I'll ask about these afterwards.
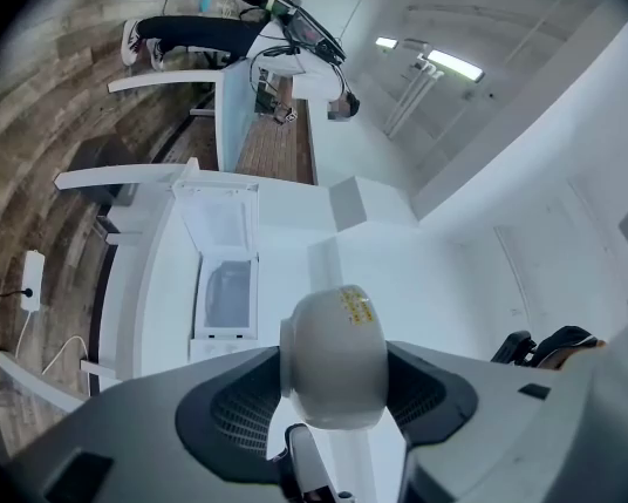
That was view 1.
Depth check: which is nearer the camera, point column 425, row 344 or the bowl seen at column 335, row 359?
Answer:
The bowl seen at column 335, row 359
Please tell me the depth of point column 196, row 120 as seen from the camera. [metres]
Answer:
1.498 m
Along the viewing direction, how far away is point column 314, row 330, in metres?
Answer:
0.092 m
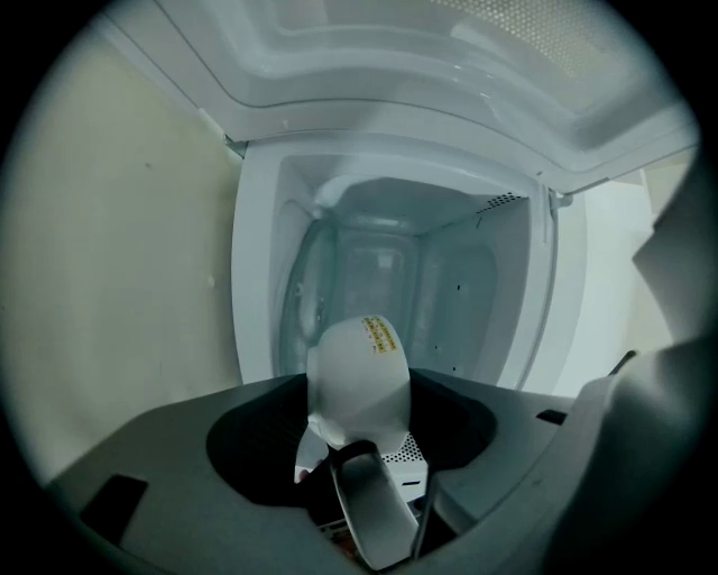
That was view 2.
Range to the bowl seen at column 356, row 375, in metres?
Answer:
0.076 m
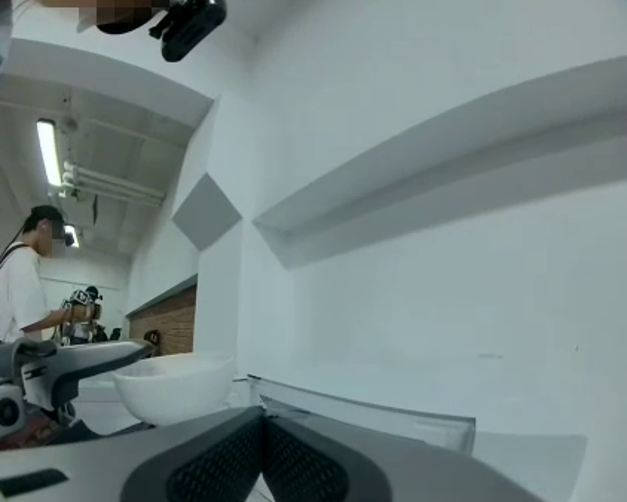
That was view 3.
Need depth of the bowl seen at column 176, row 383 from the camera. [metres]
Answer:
0.104 m
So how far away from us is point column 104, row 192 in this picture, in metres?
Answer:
2.043 m
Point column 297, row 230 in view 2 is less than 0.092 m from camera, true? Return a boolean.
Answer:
False
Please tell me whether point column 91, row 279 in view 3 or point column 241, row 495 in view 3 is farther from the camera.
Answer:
Point column 91, row 279 in view 3
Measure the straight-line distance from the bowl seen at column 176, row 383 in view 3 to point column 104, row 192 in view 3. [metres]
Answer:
3.204 m
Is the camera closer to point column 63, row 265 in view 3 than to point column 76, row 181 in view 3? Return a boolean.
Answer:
False
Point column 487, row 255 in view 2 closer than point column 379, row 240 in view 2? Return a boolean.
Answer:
True
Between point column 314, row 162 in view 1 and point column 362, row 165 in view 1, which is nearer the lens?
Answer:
Point column 314, row 162 in view 1
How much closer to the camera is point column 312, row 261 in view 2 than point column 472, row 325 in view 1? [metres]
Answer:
0.952 m
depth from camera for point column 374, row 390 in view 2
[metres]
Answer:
0.073 m
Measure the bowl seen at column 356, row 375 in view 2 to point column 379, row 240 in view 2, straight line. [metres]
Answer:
0.296 m
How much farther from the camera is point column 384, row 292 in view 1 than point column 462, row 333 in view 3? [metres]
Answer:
0.597 m
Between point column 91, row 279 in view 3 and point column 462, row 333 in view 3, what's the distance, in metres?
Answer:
5.695 m
